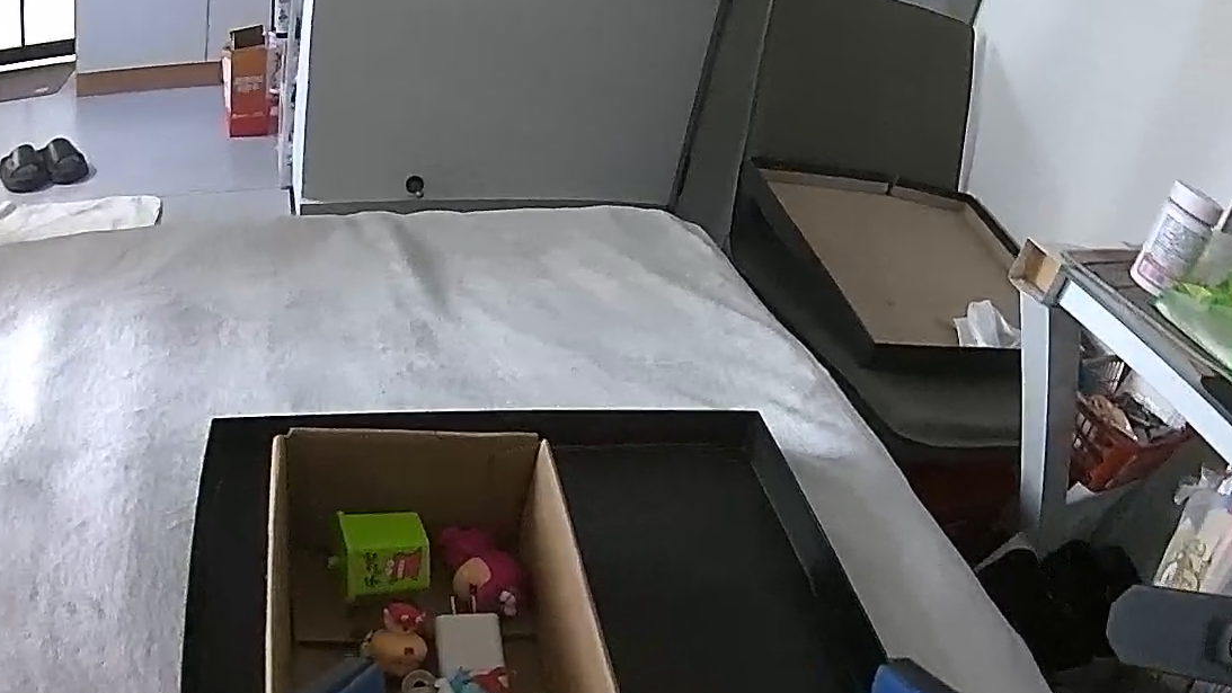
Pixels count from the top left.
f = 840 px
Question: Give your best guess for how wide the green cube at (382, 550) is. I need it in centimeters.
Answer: around 5.3 centimeters

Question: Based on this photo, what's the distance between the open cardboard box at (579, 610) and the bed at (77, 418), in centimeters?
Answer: around 44.5 centimeters

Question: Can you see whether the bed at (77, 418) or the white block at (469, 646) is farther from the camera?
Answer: the bed

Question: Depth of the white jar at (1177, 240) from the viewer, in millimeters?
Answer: around 535 millimeters

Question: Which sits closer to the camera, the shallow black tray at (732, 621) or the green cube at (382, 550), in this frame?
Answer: the green cube

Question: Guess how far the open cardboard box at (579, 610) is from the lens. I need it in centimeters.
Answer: around 40.8 centimeters

